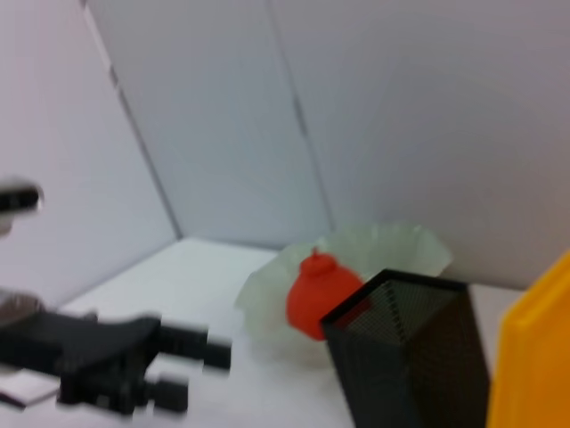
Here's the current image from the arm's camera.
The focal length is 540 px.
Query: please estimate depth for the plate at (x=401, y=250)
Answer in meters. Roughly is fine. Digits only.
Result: 0.58
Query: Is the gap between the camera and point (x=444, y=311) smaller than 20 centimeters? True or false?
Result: false
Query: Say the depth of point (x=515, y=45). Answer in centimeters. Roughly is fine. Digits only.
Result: 43
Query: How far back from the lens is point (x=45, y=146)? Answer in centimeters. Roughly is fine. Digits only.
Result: 85
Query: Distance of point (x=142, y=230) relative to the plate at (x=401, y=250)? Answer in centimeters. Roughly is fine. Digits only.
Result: 54
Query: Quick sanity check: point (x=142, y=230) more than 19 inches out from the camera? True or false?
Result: true
